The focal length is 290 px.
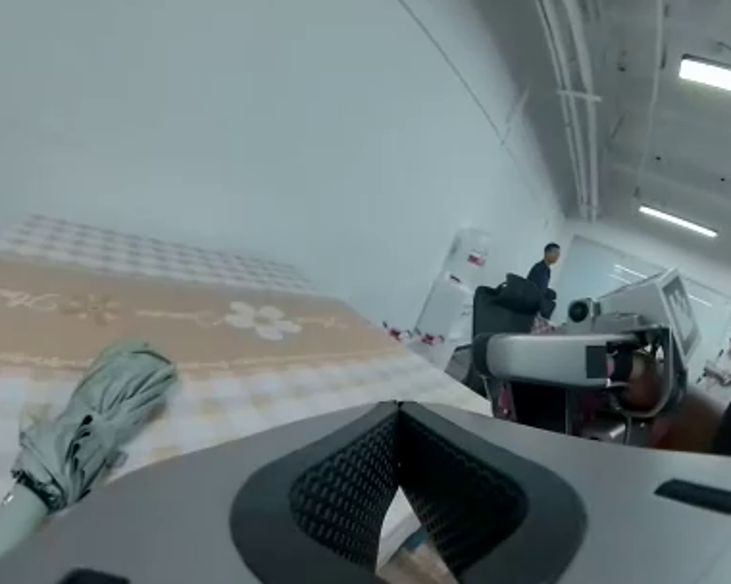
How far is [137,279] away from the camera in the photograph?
0.579 m

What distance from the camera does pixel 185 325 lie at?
1.703ft

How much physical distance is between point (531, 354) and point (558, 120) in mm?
3876

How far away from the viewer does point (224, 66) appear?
2.499 ft

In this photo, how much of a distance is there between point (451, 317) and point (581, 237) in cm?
365.9

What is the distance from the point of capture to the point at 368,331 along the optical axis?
85.7 centimetres

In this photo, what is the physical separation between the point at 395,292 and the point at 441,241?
0.521 meters

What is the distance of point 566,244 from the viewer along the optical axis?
4133mm

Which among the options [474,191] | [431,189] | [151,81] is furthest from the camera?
[474,191]

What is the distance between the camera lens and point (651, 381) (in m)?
0.134

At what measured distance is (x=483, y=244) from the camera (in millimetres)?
2041

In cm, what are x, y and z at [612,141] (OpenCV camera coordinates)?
(345.0, -205.8, 287.4)

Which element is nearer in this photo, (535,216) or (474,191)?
(474,191)

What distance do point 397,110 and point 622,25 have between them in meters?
2.481

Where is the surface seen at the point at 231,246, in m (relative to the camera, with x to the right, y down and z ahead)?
(-0.523, -0.167, 1.082)

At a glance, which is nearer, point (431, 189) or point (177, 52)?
point (177, 52)

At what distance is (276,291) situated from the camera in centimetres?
88.1

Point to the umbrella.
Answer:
[79,425]
